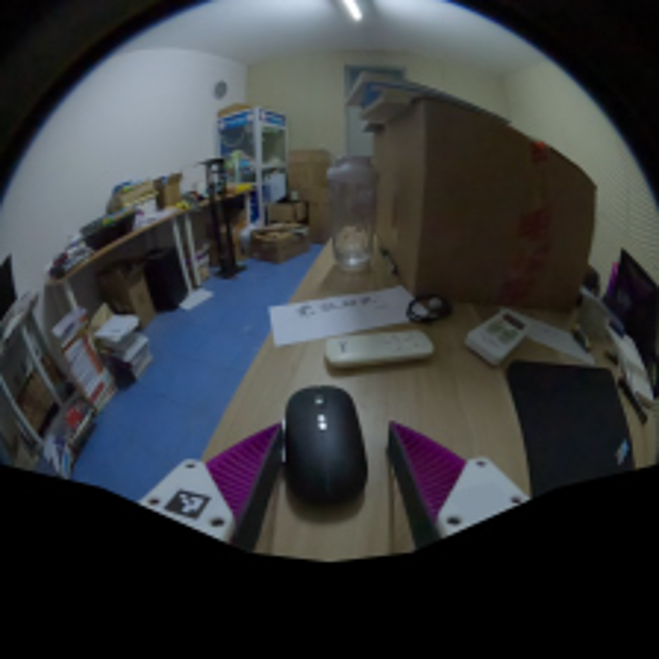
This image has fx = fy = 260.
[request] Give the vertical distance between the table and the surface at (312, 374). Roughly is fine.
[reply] 0 cm
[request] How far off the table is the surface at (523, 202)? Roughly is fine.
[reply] 19 cm
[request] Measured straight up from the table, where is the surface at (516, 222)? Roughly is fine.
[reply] 15 cm
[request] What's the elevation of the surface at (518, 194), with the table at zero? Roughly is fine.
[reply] 20 cm
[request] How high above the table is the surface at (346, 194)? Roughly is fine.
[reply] 14 cm
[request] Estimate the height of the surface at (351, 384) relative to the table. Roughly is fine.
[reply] 0 cm
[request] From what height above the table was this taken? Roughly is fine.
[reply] 19 cm
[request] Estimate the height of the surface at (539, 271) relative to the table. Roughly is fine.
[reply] 8 cm
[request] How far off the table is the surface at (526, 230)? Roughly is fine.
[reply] 14 cm
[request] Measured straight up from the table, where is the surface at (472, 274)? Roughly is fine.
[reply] 5 cm
